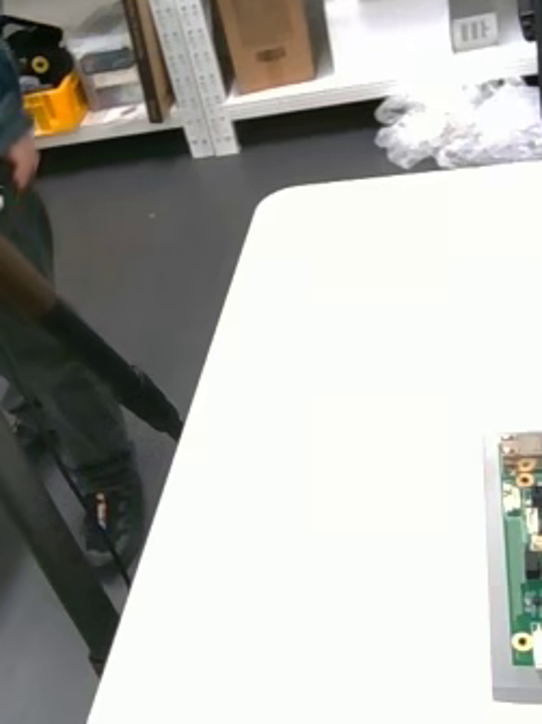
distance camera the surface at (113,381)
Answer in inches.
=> 41.3 in
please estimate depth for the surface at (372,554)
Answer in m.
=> 0.621 m
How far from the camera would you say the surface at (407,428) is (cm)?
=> 71.3 cm
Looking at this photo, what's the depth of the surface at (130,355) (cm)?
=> 191.5 cm
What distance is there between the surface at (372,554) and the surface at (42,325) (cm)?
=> 47.3 cm
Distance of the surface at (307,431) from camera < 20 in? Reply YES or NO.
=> NO
